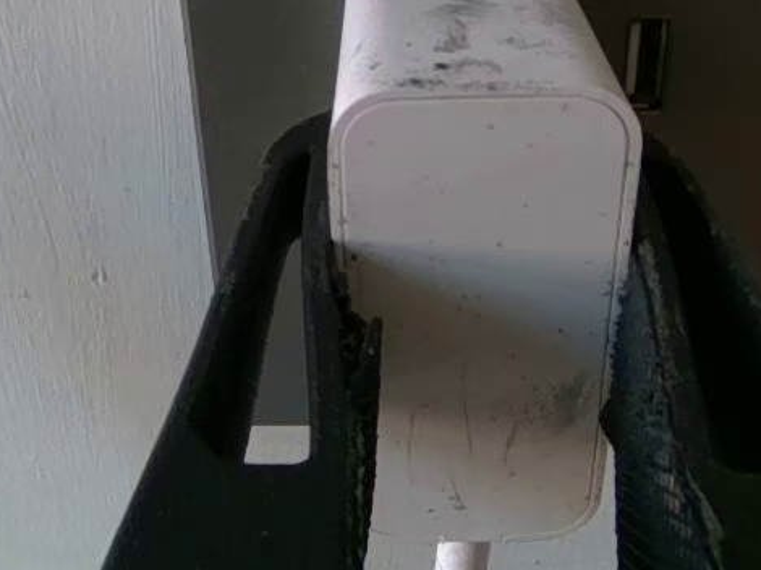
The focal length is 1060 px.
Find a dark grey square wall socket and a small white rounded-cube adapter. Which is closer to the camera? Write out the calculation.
Dark grey square wall socket: at (734, 4), depth ≈ 13.7 cm
Small white rounded-cube adapter: at (481, 230), depth ≈ 10.6 cm
Compare the depths: 10.6 < 13.7
Closer: small white rounded-cube adapter
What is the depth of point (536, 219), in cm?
10.6
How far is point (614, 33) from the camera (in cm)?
14.0
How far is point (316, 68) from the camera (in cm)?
14.0
